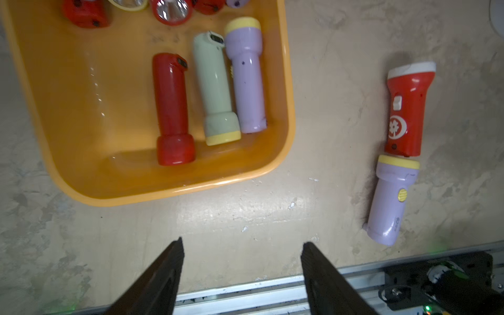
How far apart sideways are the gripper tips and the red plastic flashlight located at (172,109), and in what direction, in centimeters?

Left 8.3 centimeters.

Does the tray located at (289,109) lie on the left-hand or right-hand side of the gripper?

Right.

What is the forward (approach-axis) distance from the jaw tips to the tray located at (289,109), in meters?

0.126 meters.

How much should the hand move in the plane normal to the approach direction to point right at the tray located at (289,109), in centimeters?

Right 4.8 centimeters, then up 4.3 centimeters.

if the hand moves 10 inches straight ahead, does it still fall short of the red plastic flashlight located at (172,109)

No.

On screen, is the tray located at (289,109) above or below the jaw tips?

Above.

